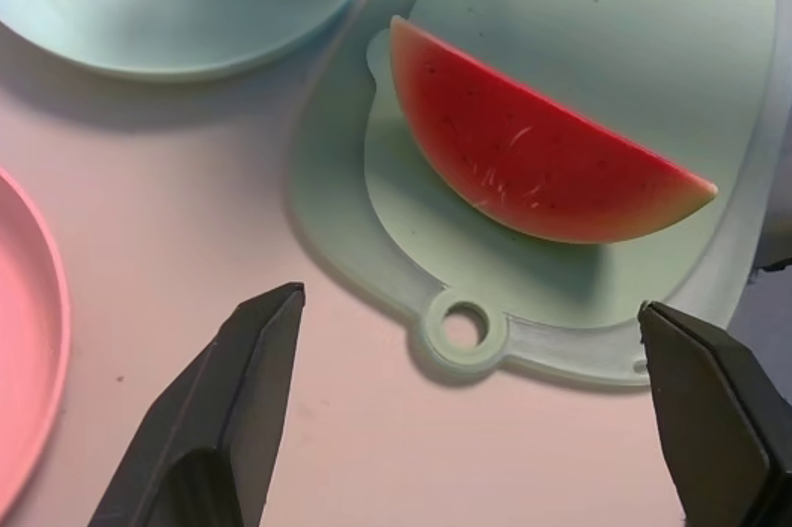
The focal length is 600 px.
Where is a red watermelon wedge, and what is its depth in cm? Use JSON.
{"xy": [532, 163], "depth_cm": 19.9}
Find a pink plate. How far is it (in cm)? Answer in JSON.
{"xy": [6, 316], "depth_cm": 21.9}
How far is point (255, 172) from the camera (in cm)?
24.9
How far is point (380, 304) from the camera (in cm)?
22.9
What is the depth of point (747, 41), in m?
0.284
